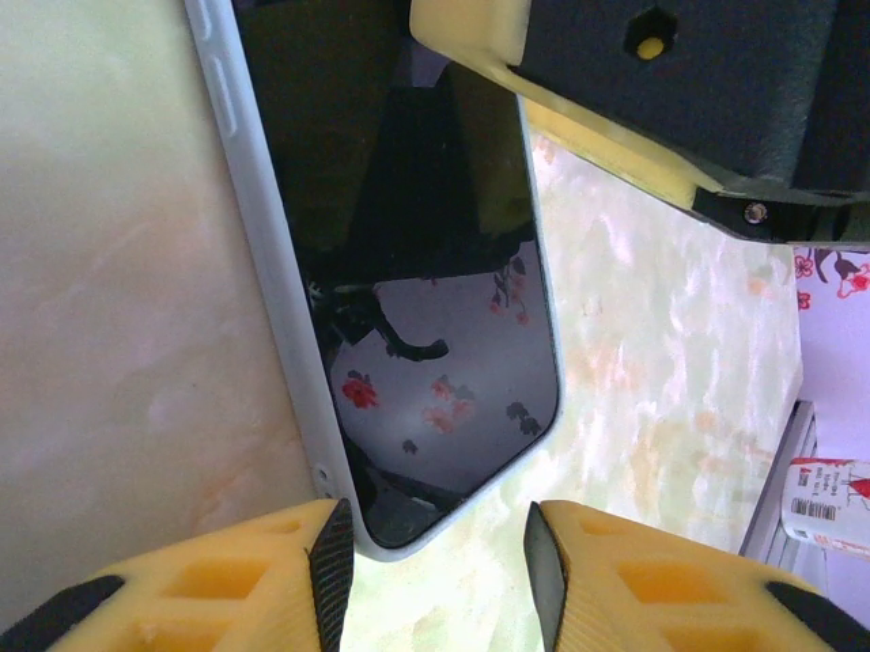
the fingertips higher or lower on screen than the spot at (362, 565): higher
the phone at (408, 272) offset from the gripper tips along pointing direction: 1.0 in
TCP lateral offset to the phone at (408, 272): left by 0.3 in
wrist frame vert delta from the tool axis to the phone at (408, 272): up by 1.2 in
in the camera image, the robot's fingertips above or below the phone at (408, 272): below
